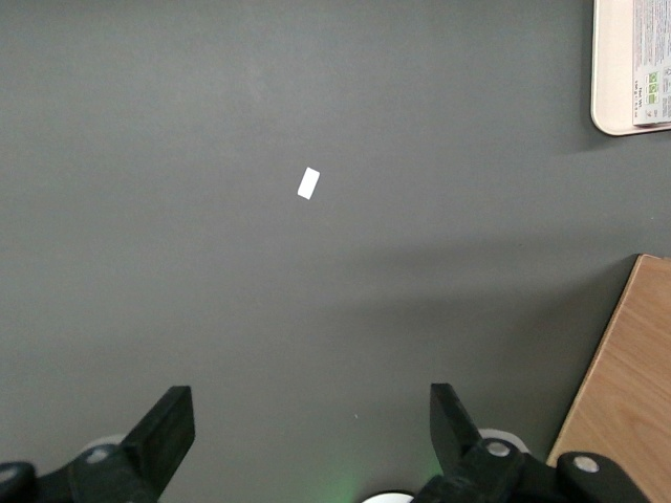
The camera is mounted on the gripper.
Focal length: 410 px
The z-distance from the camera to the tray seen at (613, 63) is 480 mm.
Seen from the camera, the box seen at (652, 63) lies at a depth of 468 mm.
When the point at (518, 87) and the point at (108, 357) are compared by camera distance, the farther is the point at (108, 357).
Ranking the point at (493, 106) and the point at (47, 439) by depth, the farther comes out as the point at (47, 439).
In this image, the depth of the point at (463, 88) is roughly 494 mm.
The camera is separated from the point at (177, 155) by 524 mm.
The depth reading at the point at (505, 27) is 476 mm.
